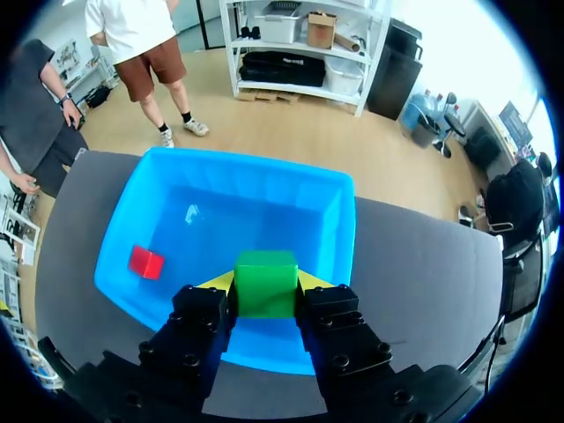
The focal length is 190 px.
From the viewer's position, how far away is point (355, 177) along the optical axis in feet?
3.485

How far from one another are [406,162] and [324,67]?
1.008m

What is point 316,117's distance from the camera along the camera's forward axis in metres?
1.302

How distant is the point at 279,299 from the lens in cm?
9.3

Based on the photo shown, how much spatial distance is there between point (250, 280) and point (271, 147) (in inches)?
45.42

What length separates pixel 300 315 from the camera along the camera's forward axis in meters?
0.083

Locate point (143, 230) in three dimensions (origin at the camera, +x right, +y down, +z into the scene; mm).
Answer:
(-156, 30, 185)

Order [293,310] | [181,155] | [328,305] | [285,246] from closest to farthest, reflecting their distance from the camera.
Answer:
[328,305], [293,310], [181,155], [285,246]

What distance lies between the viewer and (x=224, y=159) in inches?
6.63

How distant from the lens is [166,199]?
222 millimetres

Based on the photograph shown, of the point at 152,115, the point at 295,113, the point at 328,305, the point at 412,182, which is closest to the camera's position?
the point at 328,305

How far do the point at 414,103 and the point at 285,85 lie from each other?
3.874ft

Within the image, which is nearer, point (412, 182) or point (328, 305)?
point (328, 305)

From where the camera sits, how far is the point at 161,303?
0.162 metres

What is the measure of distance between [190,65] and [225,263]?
112.70 inches

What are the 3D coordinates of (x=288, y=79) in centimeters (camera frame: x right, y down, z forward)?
(13.1, -102.3, 126.2)

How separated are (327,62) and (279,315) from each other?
1.678 m

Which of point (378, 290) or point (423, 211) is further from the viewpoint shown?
point (423, 211)

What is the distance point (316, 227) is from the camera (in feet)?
0.692

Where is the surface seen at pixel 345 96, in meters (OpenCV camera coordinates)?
(0.595, -0.887, 1.241)

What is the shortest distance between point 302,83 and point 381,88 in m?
0.669

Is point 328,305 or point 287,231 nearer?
point 328,305

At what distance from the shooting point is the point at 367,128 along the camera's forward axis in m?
1.269
